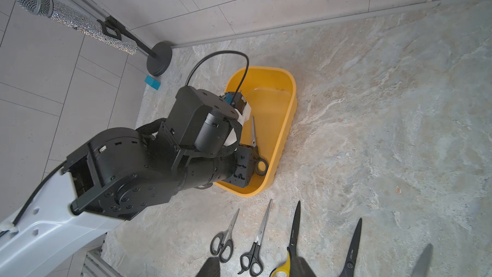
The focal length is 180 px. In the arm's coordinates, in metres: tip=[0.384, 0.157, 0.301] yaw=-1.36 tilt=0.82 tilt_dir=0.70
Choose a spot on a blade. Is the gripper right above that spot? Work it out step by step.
Blade: pixel (253, 134)
Where the gripper would land: (323, 223)
Error right in the image ≈ -0.143 m
Error up in the image ≈ 0.185 m
Image right, in the arm's axes = (cos(yaw), sin(yaw)) = (cos(-1.36), sin(-1.36)) = (0.209, -0.978)
Image up, in the arm's axes = (-sin(yaw), cos(yaw)) = (0.978, 0.209)
Move = error right * image right + error up * image up = -0.143 * (0.209, -0.978) + 0.185 * (0.978, 0.209) = (0.151, 0.179) m
Target = tip + move = (0.384, 0.157) + (0.151, 0.179) = (0.535, 0.336) m
Length of the move = sqrt(0.151^2 + 0.179^2) = 0.234 m
Lined up (within 0.02 m)? 0.234 >= 0.02, so no
